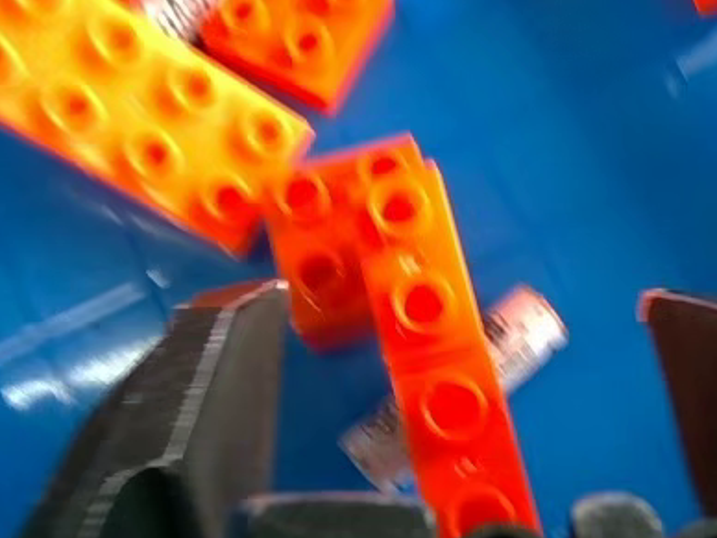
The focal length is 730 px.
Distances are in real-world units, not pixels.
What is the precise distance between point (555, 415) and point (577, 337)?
0.65 inches

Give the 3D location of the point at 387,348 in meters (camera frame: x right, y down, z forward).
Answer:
(0.005, 0.012, 0.113)

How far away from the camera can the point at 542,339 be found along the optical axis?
0.133 m

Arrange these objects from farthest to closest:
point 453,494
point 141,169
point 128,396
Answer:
point 141,169 > point 453,494 > point 128,396

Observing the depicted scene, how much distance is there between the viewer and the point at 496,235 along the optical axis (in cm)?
15.1

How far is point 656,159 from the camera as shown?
15.3cm

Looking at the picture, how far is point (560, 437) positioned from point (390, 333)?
0.154ft

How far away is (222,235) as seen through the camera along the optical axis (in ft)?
0.459

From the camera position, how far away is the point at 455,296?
0.375 ft

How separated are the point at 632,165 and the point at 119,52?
0.105 meters

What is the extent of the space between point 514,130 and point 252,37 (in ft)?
0.191

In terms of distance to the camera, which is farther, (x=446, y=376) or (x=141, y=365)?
(x=446, y=376)

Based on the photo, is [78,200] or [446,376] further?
[78,200]

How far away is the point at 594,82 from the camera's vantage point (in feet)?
0.521

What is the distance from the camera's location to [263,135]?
0.473ft

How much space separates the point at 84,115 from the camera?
134mm

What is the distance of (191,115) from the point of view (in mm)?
139

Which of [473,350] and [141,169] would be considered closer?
[473,350]

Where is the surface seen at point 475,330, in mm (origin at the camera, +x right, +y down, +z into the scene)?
(19, 10, 113)

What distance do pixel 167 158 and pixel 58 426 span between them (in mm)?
54

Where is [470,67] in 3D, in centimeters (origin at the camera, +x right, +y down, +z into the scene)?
(2.5, -4.4, 16.0)

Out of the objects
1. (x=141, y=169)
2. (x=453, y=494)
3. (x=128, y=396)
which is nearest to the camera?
(x=128, y=396)

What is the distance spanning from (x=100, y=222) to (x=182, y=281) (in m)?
0.021
